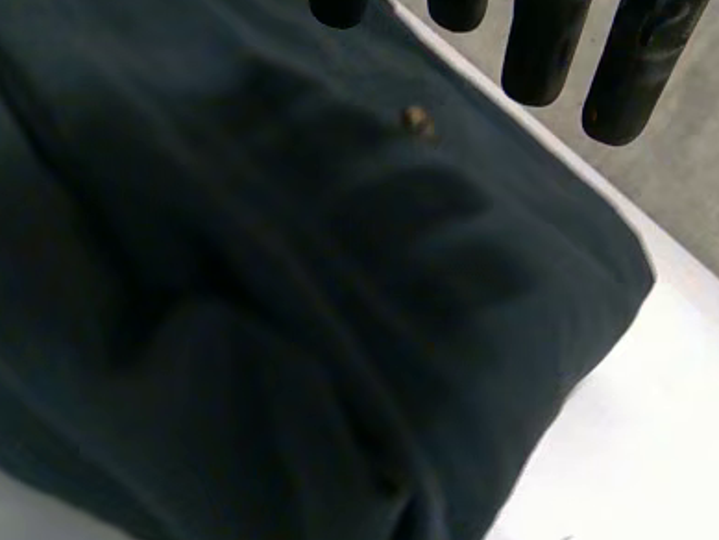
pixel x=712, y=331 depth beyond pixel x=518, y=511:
11.3 in
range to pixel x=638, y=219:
26.0 in
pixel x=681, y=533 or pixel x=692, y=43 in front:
pixel x=681, y=533
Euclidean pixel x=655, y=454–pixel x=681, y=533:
1.7 in
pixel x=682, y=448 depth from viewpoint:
12.5 in
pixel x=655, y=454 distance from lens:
11.7 in
